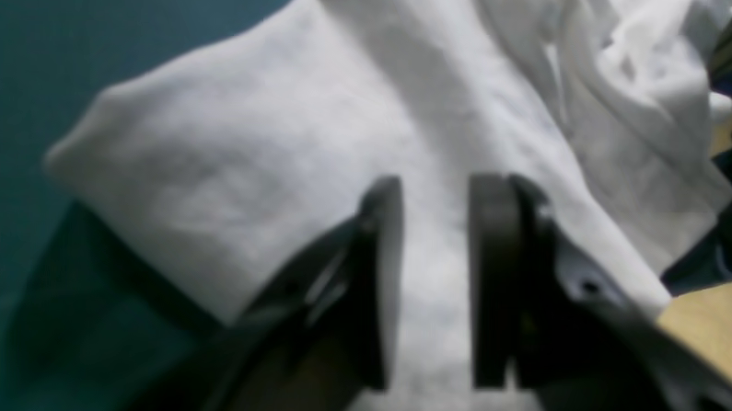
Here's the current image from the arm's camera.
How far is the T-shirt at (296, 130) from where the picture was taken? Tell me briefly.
The T-shirt at (296, 130) has a depth from the camera of 0.179m.
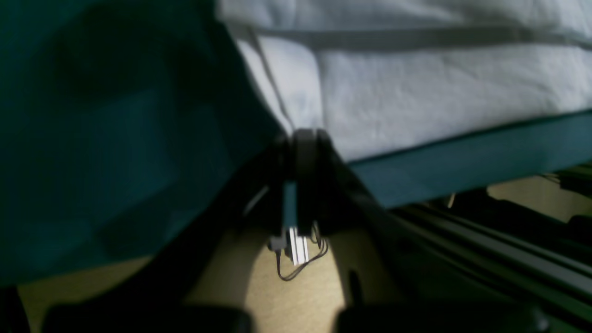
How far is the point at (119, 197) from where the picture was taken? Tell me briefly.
The point at (119, 197) has a depth from the camera of 0.107m.
